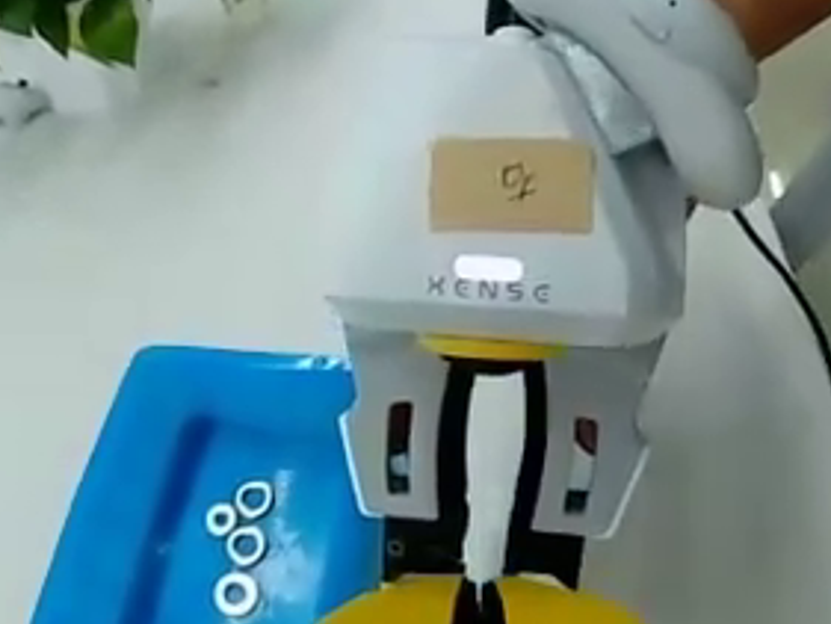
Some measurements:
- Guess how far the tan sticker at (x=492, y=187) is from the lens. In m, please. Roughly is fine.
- about 0.10 m
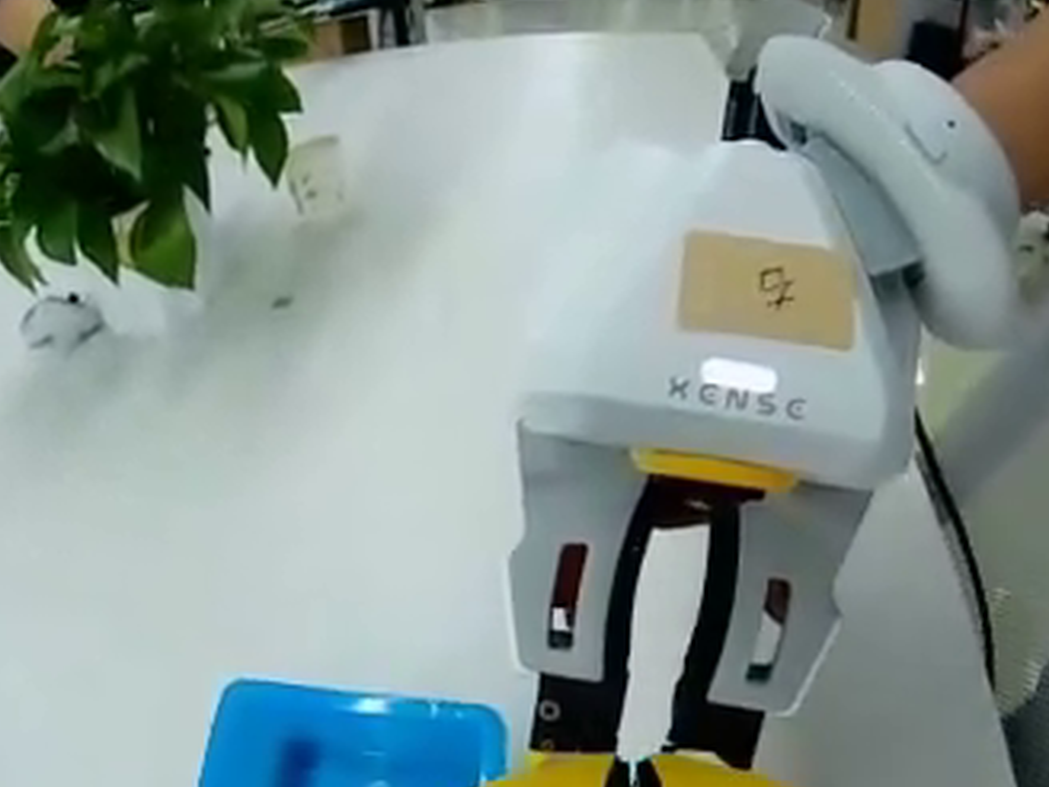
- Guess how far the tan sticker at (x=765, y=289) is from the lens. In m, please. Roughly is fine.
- about 0.09 m
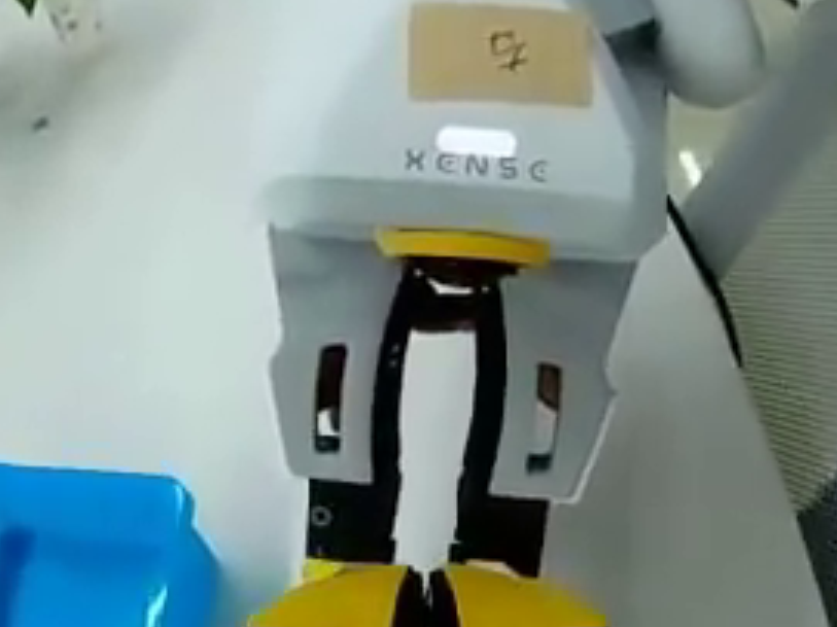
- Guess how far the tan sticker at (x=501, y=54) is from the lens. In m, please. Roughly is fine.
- about 0.08 m
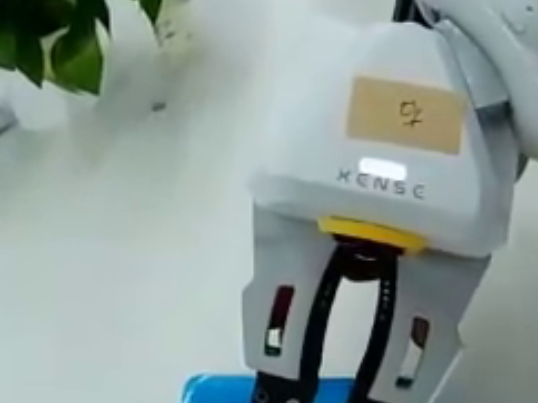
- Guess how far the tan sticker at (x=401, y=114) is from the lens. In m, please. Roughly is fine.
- about 0.11 m
